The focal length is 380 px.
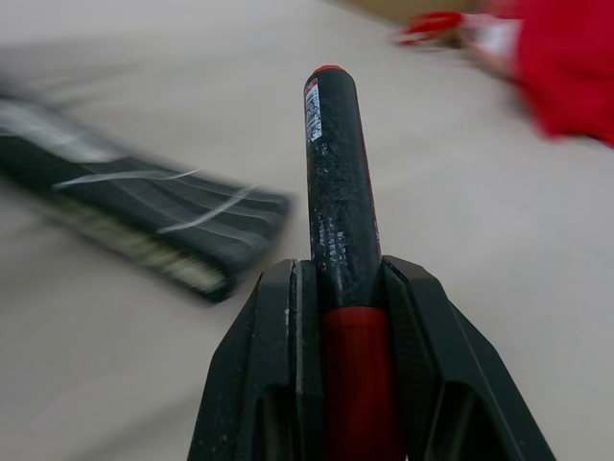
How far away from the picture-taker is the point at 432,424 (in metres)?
0.060

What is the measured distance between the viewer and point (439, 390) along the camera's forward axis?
5.8 cm

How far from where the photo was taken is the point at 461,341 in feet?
0.205

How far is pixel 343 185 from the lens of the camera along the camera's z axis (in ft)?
0.321

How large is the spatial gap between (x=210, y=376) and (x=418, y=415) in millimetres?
35

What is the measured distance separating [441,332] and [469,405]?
0.012 metres

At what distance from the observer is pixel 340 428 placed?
68 mm

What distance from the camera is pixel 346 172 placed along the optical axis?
100 mm

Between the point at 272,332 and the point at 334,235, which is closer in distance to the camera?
the point at 272,332

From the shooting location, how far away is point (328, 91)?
4.59 inches

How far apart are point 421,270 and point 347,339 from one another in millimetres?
23

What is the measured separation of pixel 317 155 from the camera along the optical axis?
0.349 ft

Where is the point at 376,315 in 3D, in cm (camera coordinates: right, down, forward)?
(1.5, 1.7, 7.7)

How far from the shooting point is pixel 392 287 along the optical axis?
0.079m

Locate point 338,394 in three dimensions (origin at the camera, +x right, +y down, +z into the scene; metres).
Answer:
(0.007, 0.031, 0.070)

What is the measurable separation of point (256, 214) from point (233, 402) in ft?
0.497

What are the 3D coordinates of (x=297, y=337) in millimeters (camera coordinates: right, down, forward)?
(-1, 19, 65)
